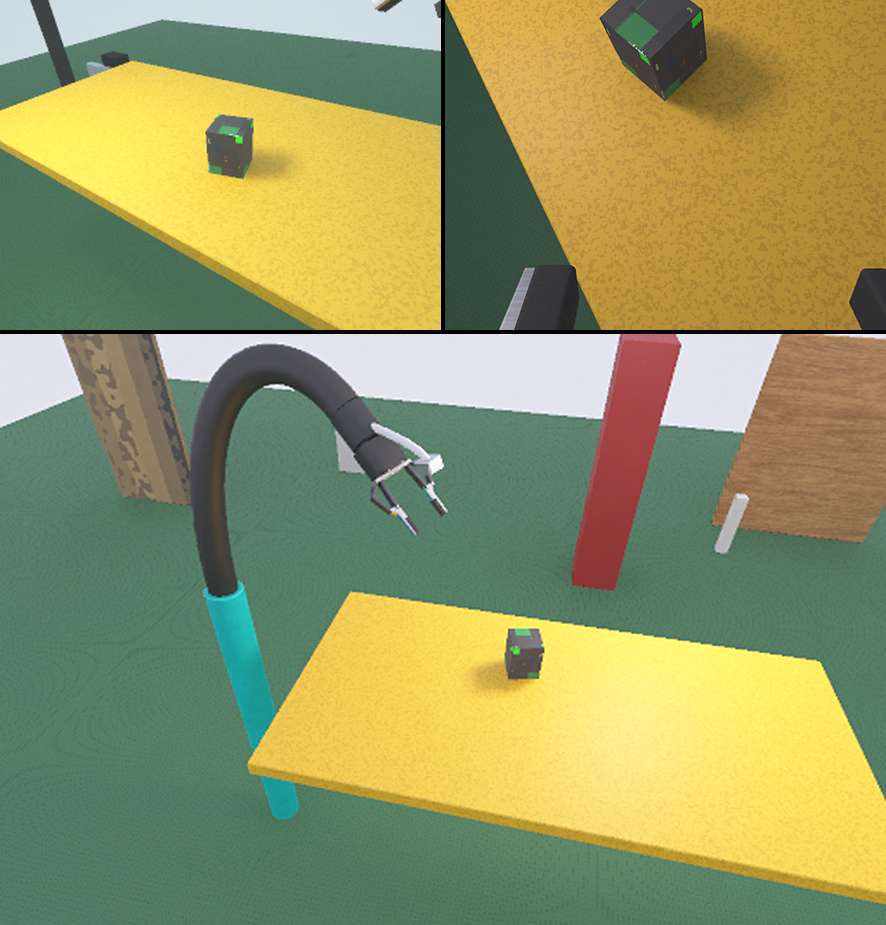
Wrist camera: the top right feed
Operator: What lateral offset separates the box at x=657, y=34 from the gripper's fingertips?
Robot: left 1.5 centimetres
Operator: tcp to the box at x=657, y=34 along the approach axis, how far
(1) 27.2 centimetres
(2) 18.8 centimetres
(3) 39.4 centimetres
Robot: 1
